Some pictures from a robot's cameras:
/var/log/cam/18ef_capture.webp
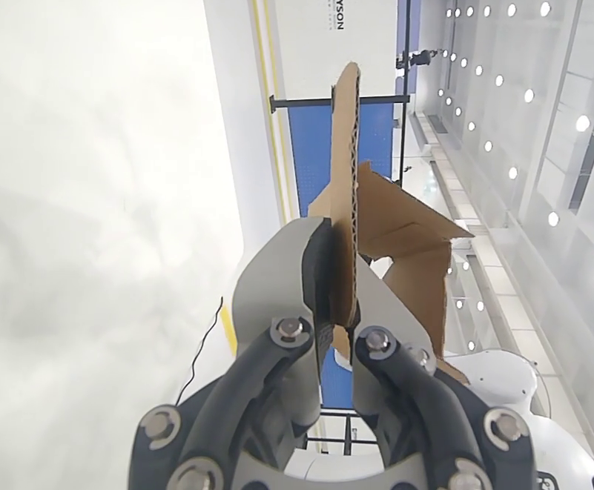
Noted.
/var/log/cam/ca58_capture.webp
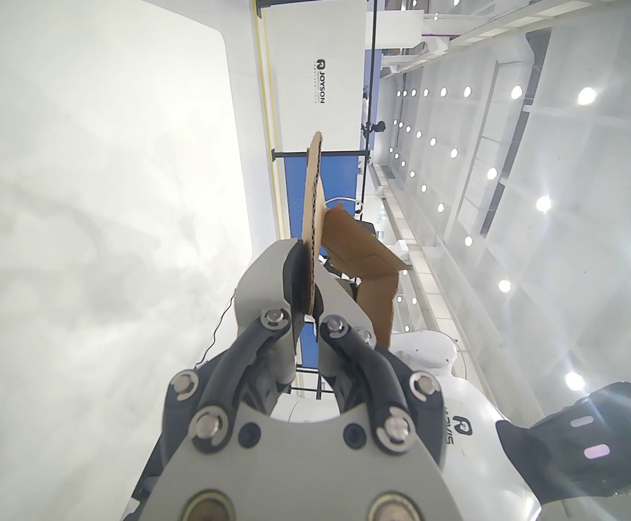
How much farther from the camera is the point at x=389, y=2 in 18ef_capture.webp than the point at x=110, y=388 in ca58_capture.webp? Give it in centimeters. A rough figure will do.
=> 225 centimetres
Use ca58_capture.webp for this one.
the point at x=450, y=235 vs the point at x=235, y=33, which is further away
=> The point at x=450, y=235
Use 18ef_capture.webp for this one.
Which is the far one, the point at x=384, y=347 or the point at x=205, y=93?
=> The point at x=205, y=93
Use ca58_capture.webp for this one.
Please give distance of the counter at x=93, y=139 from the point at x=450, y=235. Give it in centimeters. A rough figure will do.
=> Approx. 672 centimetres
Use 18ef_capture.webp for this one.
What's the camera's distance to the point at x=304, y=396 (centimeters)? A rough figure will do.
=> Approx. 9 centimetres
